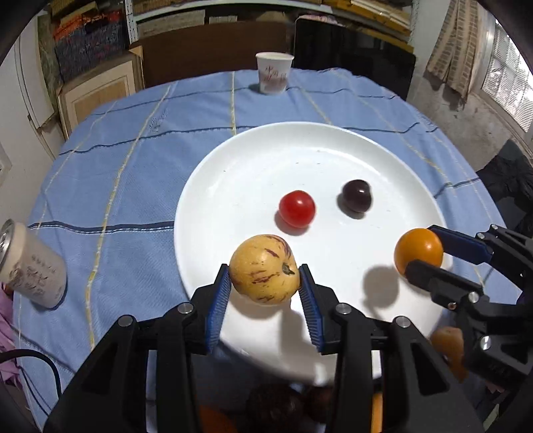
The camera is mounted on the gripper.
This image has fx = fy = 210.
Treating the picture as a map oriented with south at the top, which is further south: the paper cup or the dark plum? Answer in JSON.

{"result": "the paper cup"}

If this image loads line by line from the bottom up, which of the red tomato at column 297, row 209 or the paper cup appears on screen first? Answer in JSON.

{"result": "the red tomato"}

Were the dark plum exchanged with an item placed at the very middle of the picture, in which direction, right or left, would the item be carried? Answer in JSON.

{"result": "right"}

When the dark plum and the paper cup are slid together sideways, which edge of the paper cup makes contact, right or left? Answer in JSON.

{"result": "right"}

